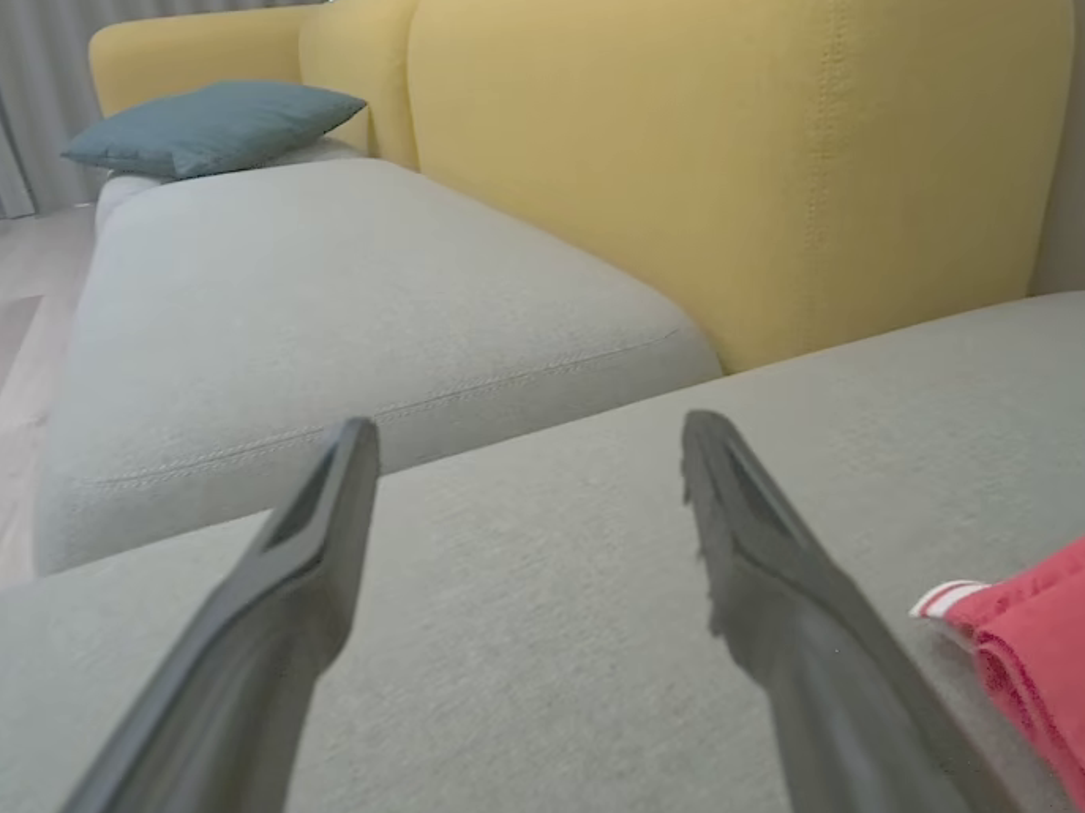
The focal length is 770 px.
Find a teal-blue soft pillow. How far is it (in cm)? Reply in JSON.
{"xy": [213, 130], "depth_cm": 150.7}
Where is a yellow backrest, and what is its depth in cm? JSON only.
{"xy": [739, 87], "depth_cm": 64.2}
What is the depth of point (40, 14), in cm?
299.0
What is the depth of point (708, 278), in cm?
73.4
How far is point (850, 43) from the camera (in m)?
0.573
